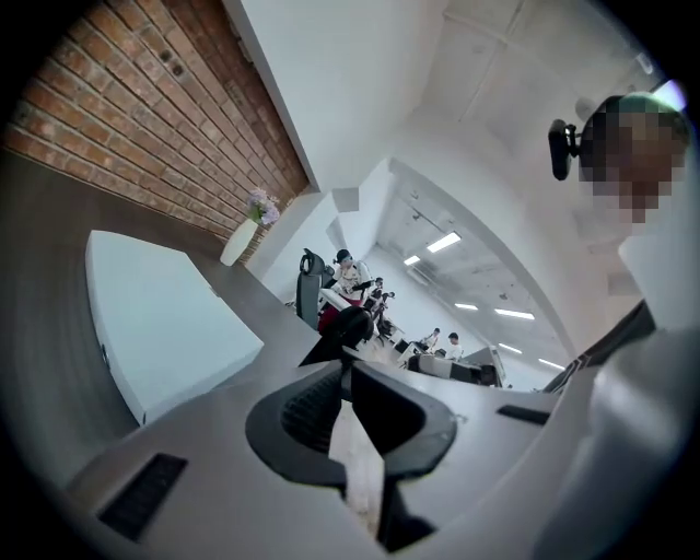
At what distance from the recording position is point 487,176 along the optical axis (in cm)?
120.4

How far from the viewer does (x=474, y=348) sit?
4.54m

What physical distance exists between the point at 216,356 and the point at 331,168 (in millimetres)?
1290

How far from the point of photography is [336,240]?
8.924 feet

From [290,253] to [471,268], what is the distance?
174.05 inches

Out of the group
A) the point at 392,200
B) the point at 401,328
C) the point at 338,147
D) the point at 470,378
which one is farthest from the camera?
the point at 401,328

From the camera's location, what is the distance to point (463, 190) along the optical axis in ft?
3.99

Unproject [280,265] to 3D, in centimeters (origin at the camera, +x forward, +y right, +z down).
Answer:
(126.3, -56.1, -11.2)

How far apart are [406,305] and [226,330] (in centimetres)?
505.0

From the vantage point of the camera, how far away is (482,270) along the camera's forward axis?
3.42 m

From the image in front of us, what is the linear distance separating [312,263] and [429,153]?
59.77 inches

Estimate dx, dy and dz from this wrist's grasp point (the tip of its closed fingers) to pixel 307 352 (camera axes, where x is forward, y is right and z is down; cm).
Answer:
(38.6, -14.4, 18.6)

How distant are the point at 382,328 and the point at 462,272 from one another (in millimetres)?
2887

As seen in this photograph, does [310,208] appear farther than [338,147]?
Yes

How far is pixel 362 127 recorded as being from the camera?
0.97 metres

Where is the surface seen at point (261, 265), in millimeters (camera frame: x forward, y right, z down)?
(1163, -673, -106)

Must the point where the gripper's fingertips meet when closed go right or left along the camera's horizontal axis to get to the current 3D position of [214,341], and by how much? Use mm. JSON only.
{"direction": "left", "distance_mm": 217}

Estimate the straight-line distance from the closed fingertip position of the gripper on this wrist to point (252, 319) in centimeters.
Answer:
43.7

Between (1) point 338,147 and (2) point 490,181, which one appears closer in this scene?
(1) point 338,147

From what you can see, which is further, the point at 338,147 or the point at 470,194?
the point at 470,194

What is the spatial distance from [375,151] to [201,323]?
1.63 metres

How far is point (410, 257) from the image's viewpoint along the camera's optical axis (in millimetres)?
4961

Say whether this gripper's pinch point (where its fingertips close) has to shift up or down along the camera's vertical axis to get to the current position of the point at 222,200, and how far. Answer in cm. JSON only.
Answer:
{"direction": "up", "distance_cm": 46.5}

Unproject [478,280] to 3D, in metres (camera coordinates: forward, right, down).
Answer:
(3.833, 3.536, 0.043)

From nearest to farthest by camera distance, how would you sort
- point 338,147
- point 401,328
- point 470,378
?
point 470,378 → point 338,147 → point 401,328

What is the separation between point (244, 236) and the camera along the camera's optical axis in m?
0.58

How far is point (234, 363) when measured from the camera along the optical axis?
0.707ft
